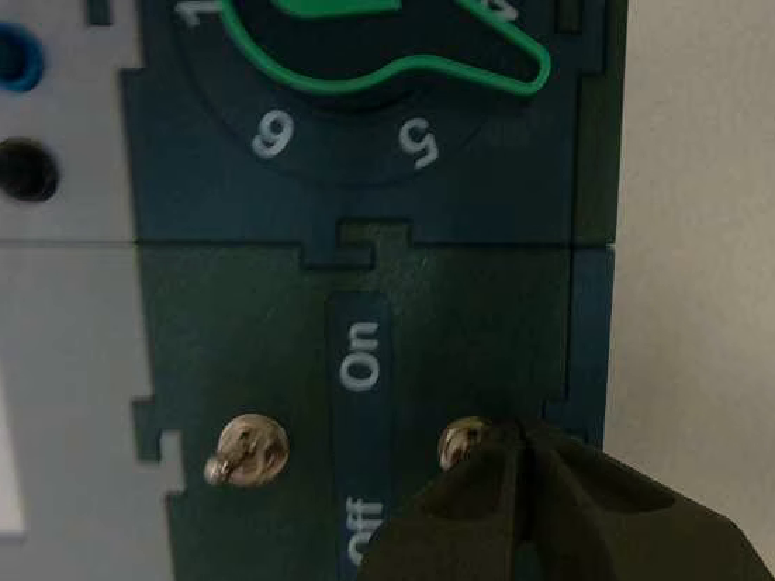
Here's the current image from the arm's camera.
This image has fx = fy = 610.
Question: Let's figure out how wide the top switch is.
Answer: 17 mm.

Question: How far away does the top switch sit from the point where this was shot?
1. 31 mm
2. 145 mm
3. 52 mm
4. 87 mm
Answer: 2

